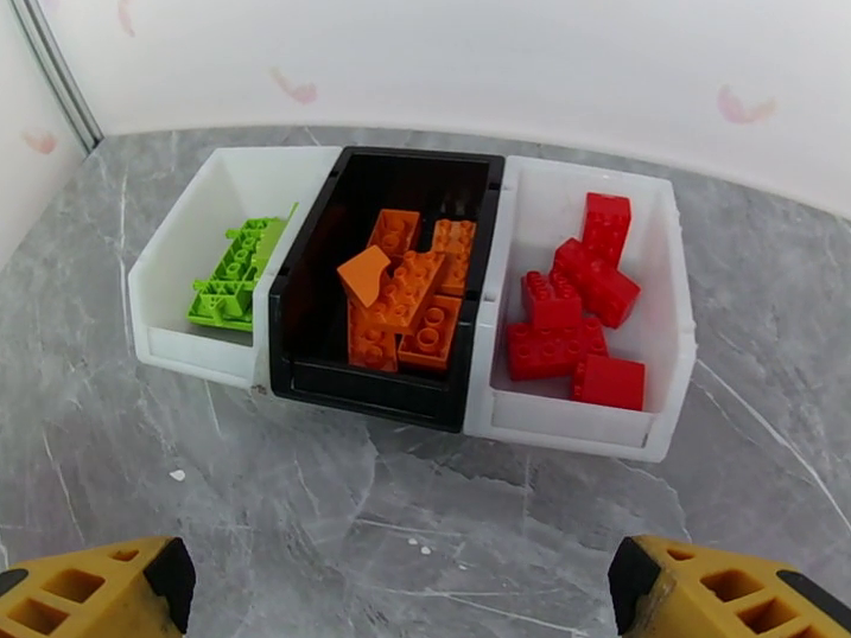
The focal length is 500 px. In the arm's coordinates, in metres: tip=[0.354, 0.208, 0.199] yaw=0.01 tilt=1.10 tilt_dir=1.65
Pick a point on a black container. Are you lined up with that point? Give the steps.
Black container: at (455, 185)
Going straight down, the gripper lands at: (446, 610)
Error right in the image: about 0.024 m
Error up in the image: about 0.272 m
Image right, in the arm's axes = (cos(yaw), sin(yaw)) = (cos(0.01), sin(0.01)) = (1.000, 0.010)
Image up, in the arm's axes = (-sin(yaw), cos(yaw)) = (-0.010, 1.000)
Move = error right * image right + error up * image up = 0.024 * (1.000, 0.010) + 0.272 * (-0.010, 1.000) = (0.021, 0.272) m
New position = tip + move = (0.354, 0.208) + (0.021, 0.272) = (0.375, 0.480) m
Length of the move = sqrt(0.021^2 + 0.272^2) = 0.273 m
Lined up (within 0.02 m)? 0.273 >= 0.02, so no
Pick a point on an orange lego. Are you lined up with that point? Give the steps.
Orange lego: at (425, 349)
Going straight down, the gripper lands at: (446, 610)
Error right in the image: about -0.006 m
Error up in the image: about 0.159 m
Image right, in the arm's axes = (cos(yaw), sin(yaw)) = (cos(0.01), sin(0.01)) = (1.000, 0.010)
Image up, in the arm's axes = (-sin(yaw), cos(yaw)) = (-0.010, 1.000)
Move = error right * image right + error up * image up = -0.006 * (1.000, 0.010) + 0.159 * (-0.010, 1.000) = (-0.008, 0.159) m
New position = tip + move = (0.354, 0.208) + (-0.008, 0.159) = (0.346, 0.367) m
Length of the move = sqrt((-0.008)^2 + 0.159^2) = 0.159 m
Lined up (within 0.02 m)? 0.159 >= 0.02, so no
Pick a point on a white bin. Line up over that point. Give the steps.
White bin: at (544, 193)
Going straight down, the gripper lands at: (446, 610)
Error right in the image: about 0.086 m
Error up in the image: about 0.255 m
Image right, in the arm's axes = (cos(yaw), sin(yaw)) = (cos(0.01), sin(0.01)) = (1.000, 0.010)
Image up, in the arm's axes = (-sin(yaw), cos(yaw)) = (-0.010, 1.000)
Move = error right * image right + error up * image up = 0.086 * (1.000, 0.010) + 0.255 * (-0.010, 1.000) = (0.083, 0.256) m
New position = tip + move = (0.354, 0.208) + (0.083, 0.256) = (0.437, 0.464) m
Length of the move = sqrt(0.083^2 + 0.256^2) = 0.269 m
Lined up before the move (within 0.02 m)? 0.269 >= 0.02, so no
